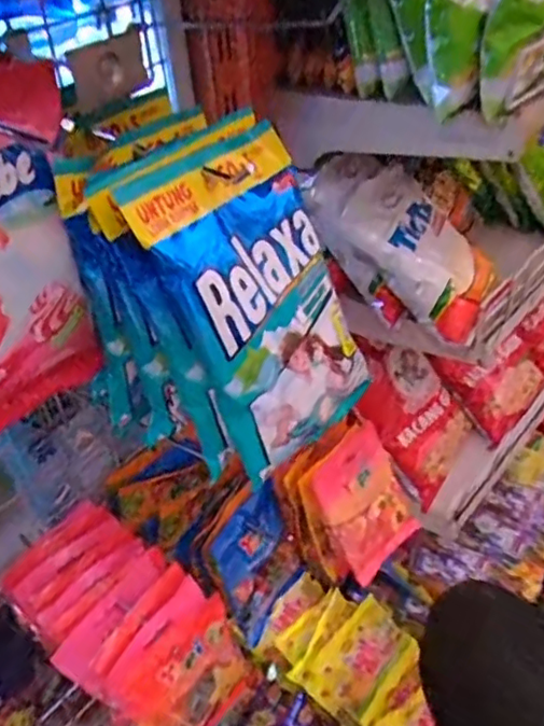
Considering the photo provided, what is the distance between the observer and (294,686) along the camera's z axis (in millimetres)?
806

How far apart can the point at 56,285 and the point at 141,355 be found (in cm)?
6.6

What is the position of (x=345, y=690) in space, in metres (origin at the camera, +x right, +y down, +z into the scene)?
(0.083, 0.372, 0.743)

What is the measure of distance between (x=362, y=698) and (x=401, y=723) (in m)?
0.048

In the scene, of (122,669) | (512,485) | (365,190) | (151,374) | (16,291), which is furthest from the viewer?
(512,485)

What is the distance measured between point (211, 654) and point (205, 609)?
3.8 centimetres

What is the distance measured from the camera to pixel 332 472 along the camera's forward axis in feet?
2.073

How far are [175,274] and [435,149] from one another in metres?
0.289

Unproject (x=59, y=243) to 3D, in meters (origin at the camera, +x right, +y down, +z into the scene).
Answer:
(-0.124, -0.069, 0.374)

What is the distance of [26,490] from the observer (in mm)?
600

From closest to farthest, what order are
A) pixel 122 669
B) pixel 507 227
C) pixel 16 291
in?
pixel 16 291, pixel 122 669, pixel 507 227

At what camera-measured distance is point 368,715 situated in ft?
2.464

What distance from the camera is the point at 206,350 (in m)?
0.370

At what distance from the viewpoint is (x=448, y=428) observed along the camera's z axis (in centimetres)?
78.0

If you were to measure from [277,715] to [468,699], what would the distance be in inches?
12.26

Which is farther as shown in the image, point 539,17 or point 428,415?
point 428,415

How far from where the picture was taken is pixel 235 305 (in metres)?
0.362

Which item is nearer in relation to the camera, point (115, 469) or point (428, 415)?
point (115, 469)

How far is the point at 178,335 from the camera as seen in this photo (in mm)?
372

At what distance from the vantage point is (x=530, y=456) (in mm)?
1120

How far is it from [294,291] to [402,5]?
10.32 inches

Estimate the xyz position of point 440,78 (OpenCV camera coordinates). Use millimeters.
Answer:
(124, -210, 482)

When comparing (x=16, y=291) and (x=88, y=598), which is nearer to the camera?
(x=16, y=291)
